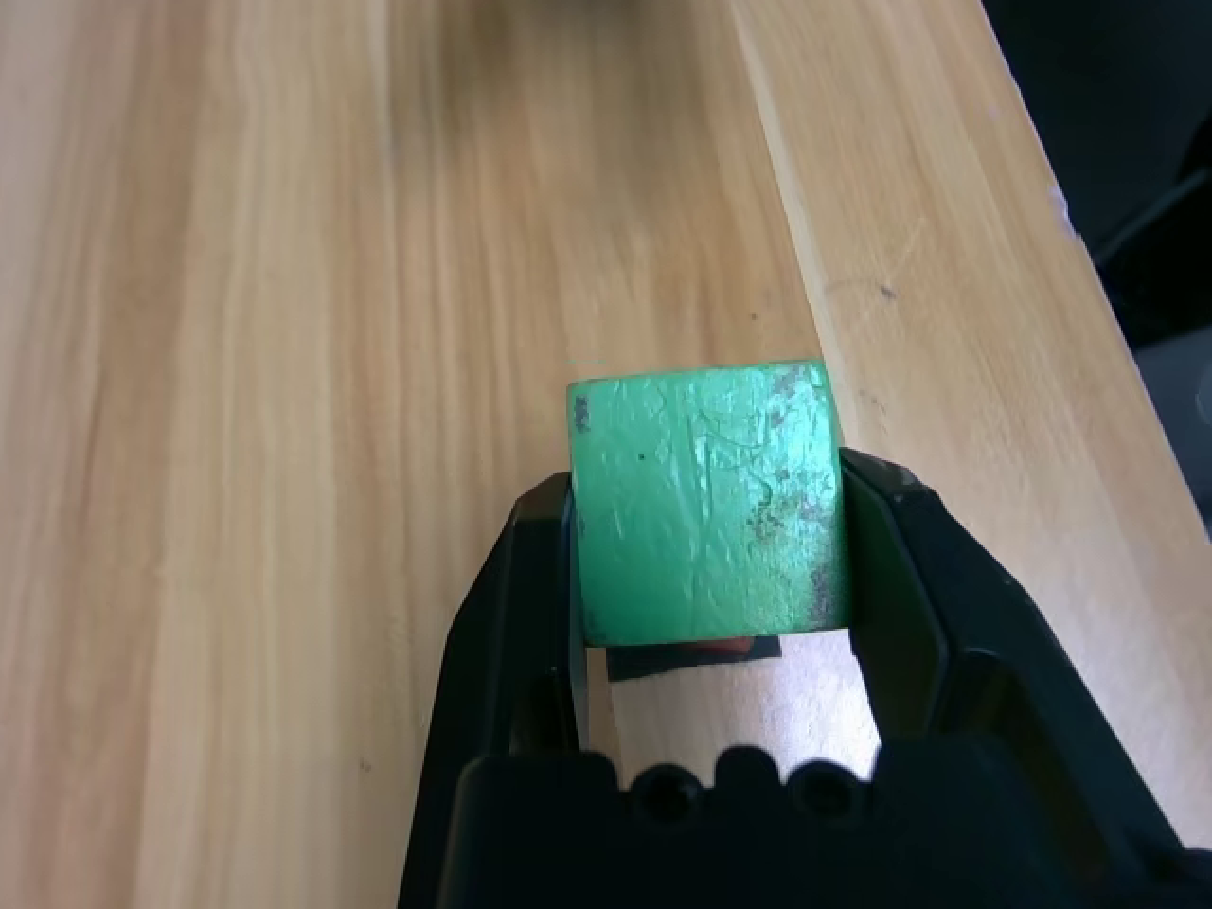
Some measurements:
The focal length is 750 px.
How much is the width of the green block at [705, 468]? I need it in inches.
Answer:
1.5 in
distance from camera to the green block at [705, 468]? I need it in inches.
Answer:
4.4 in
